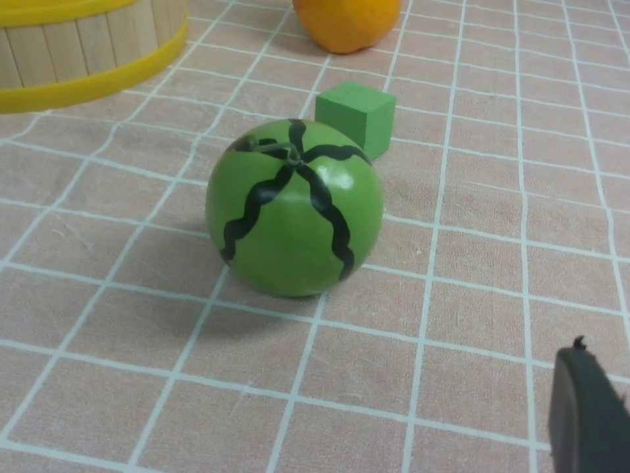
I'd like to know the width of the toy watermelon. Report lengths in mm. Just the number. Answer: 71
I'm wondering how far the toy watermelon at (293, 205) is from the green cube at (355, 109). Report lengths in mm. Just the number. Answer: 123
